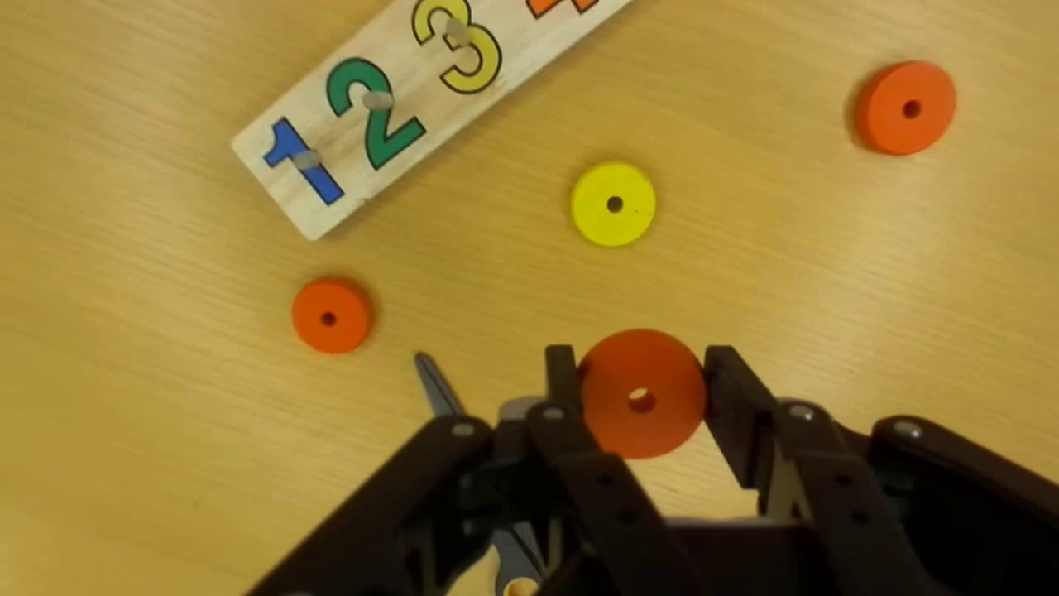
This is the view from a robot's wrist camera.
Input: Starting at the middle of the photo, does the path to the round orange token at pixel (333, 305) head towards or away from the left border?
Output: towards
Input: The arm nudges the round orange token at pixel (333, 305) directly toward the yellow token at pixel (612, 201). In which image direction does the round orange token at pixel (333, 305) move, left or right?
Output: right
